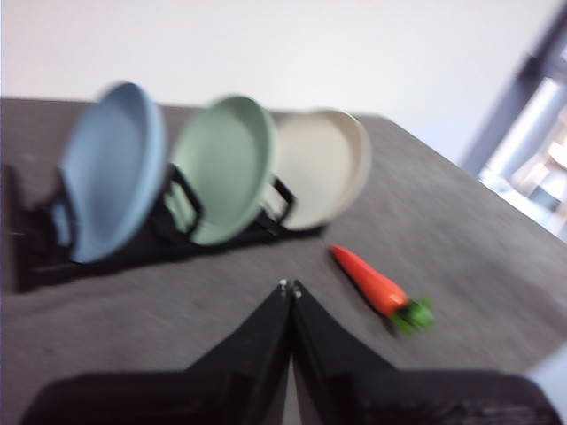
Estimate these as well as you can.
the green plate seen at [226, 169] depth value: 0.55 m
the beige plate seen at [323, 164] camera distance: 0.63 m
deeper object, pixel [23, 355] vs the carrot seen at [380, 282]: the carrot seen at [380, 282]
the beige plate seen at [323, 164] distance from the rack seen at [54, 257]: 0.38 m
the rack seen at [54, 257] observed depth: 0.42 m
